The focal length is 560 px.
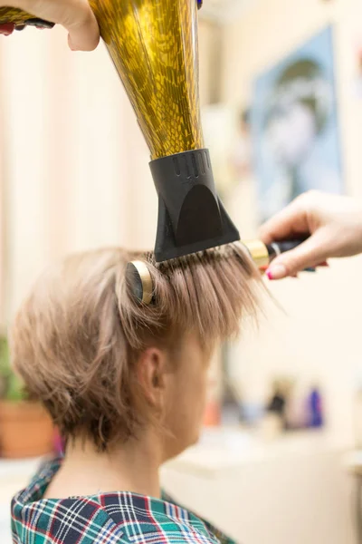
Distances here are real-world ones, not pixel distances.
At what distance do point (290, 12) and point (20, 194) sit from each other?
1143 millimetres

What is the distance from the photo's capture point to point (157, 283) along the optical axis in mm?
679

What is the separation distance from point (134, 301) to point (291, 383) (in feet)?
4.40

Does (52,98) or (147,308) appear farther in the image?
(52,98)

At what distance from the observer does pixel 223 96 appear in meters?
2.40

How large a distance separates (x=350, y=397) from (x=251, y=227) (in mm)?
782

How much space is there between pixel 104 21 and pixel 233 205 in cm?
180

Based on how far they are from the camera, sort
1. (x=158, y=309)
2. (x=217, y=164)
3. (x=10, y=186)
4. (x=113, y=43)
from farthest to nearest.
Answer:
(x=217, y=164) → (x=10, y=186) → (x=158, y=309) → (x=113, y=43)

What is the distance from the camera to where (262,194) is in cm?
211

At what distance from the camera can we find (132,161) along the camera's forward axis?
2084 millimetres

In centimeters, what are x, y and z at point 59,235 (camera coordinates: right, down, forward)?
(-42, -13, 192)

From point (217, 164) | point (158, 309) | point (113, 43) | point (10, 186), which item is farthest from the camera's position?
point (217, 164)

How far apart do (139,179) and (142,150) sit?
0.11 meters

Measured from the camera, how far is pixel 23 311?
847 millimetres

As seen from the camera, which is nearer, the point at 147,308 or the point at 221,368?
the point at 147,308

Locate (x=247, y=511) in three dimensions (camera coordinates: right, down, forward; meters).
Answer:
(0.18, 0.65, 1.52)

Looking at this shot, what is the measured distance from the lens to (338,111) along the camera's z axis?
1771 millimetres

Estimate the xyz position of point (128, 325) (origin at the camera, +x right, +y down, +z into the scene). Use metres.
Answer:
(-0.07, 0.07, 0.75)

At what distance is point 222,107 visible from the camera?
236 centimetres

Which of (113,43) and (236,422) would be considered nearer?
(113,43)

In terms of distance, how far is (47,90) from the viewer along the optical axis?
1.86 metres

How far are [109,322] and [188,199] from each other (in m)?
0.25

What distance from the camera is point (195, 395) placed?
85cm
